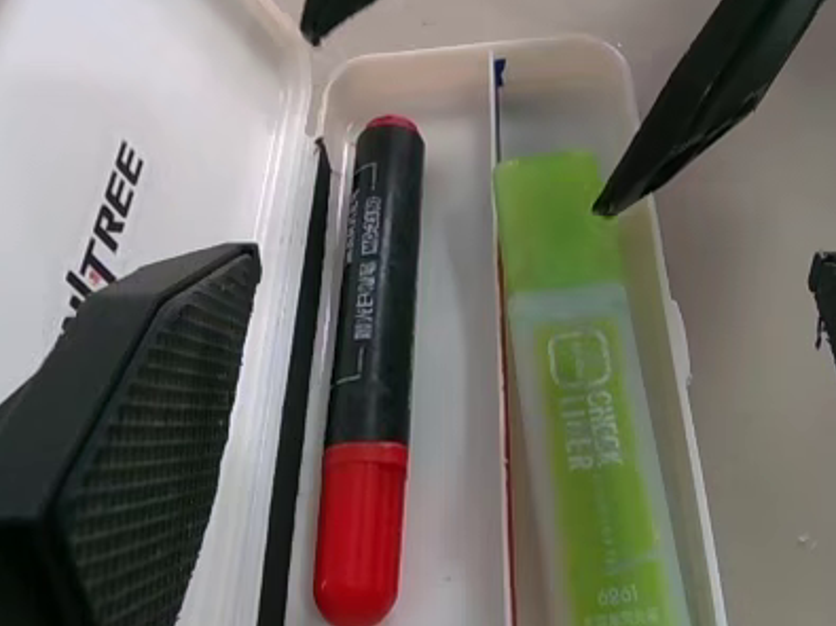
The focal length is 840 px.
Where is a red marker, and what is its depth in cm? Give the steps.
Location: (367, 388)
Endpoints: (333, 369), (411, 375)
Size in pixels = √((411 - 333)² + (375 - 369)²) = 78 px
True size ≈ 1.7 cm
Distance = focal length · true size / size in pixels = 840 · 1.7 / 78 = 18.3 cm
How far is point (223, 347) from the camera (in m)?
0.090
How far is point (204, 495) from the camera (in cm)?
8.3
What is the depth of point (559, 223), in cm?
18.9
